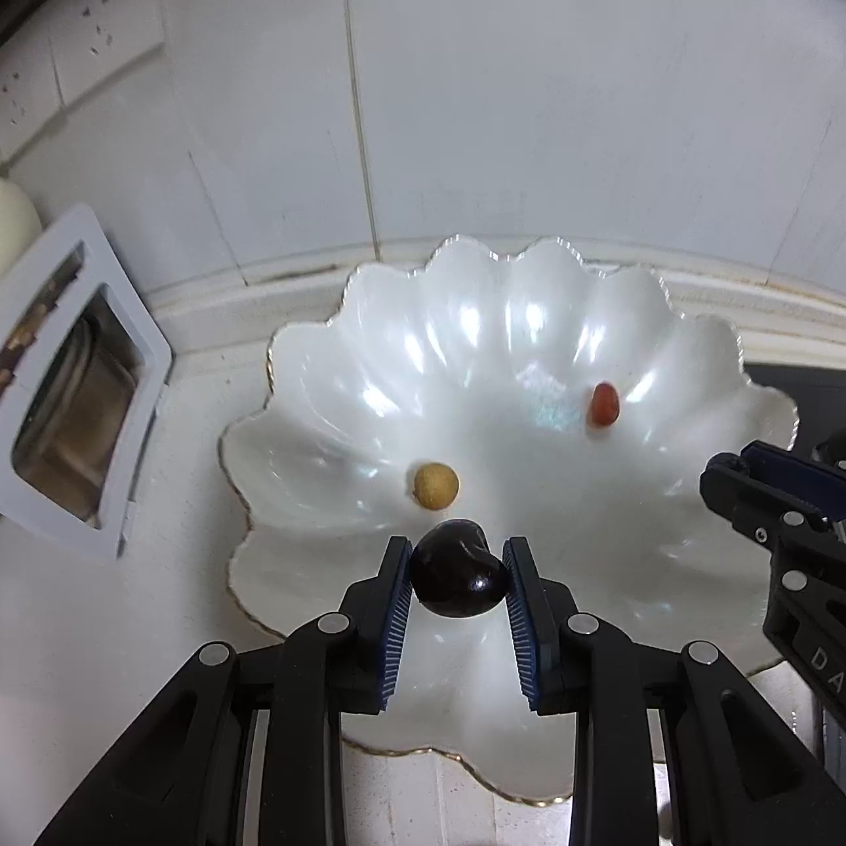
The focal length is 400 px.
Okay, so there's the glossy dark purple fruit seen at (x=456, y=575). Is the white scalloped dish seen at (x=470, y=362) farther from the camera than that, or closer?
farther

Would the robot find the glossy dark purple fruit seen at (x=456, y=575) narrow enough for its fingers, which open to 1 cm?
no

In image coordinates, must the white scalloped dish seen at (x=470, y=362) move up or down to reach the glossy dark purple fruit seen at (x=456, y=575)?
down

